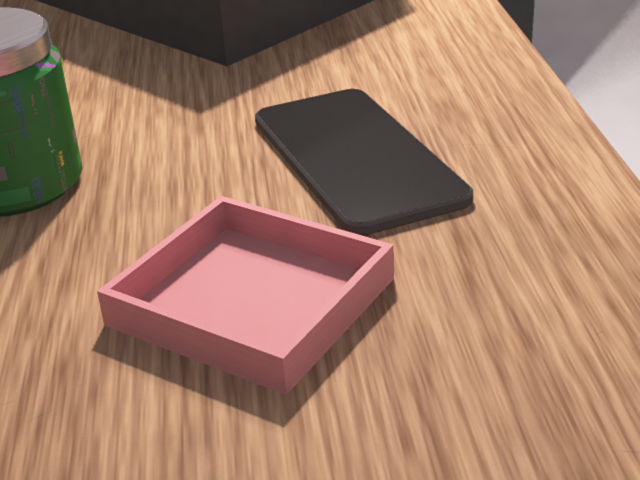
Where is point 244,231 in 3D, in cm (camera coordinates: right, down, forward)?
(-4.0, -0.4, 54.1)

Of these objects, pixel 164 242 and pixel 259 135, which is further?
pixel 259 135

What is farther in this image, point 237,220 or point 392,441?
point 237,220

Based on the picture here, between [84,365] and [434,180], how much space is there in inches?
8.68

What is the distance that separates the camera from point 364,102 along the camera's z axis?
65.8 centimetres

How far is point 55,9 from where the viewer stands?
860 millimetres

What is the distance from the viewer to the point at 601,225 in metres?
0.537

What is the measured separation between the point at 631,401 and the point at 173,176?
0.988ft

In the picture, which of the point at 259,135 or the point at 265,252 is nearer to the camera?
the point at 265,252

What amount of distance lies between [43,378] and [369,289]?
0.506ft

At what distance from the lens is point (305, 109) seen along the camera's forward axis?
2.145 ft

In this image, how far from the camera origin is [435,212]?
21.62 inches

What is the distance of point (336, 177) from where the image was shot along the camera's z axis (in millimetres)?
577

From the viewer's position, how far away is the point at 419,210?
54.5 centimetres

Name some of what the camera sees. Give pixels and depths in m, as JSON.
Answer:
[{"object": "tray", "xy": [249, 291], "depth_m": 0.498}]

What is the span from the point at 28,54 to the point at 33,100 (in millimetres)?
24

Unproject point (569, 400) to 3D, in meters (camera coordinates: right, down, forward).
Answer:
(0.104, 0.067, 0.426)

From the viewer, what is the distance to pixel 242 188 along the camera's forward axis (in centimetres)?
58.9
